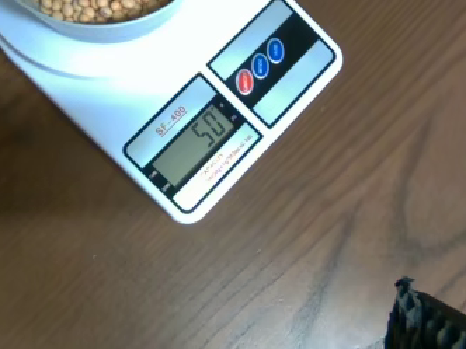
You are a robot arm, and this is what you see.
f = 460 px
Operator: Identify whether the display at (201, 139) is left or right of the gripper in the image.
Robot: right
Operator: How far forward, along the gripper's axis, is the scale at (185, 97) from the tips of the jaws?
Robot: 189 mm
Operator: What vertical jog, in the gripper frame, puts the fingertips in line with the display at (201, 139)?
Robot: 39 mm down
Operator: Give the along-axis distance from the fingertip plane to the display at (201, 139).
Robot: 176 mm
